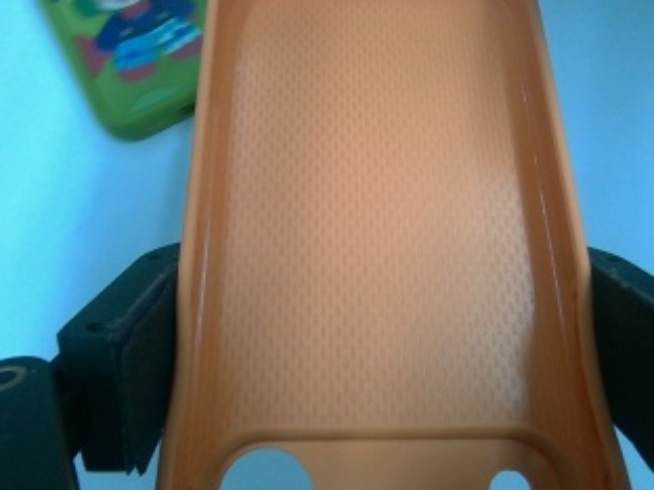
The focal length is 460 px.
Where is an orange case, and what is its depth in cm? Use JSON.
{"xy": [386, 342], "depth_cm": 8.0}
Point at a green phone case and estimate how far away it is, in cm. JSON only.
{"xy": [126, 28], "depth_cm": 20.8}
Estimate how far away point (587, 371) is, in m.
0.075
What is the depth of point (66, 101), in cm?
20.8
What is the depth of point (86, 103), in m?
0.208
